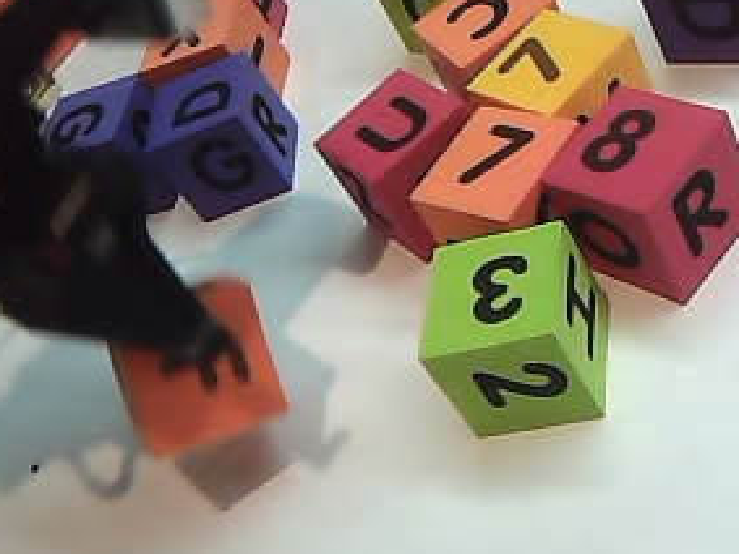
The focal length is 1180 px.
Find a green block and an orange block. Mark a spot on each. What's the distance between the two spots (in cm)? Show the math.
Green block: pixel (515, 341), depth ≈ 38.2 cm
Orange block: pixel (479, 189), depth ≈ 43.5 cm
Offset across the image ≈ 5.7 cm
Depth offset = 43.5 − 38.2 = 5.3 cm
Straight-line distance = √(offset across the image² + depth offset²) = √(5.7² + 5.3²) = 7.8 cm
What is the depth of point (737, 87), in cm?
48.8
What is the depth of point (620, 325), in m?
0.43
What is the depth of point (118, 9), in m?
0.38
